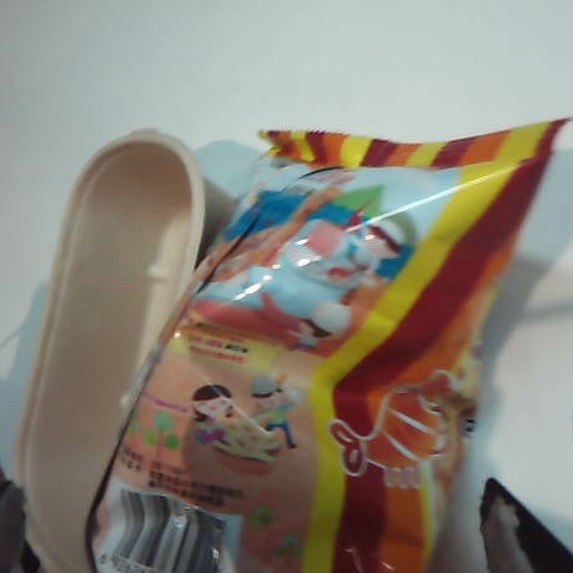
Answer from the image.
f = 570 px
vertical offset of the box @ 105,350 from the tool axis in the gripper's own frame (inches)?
Go 4.0 in down.
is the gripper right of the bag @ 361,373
No
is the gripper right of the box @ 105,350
Yes
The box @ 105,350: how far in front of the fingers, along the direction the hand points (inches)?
That'd be 6.3 in.
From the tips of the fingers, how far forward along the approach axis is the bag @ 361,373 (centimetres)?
3.7 cm forward.
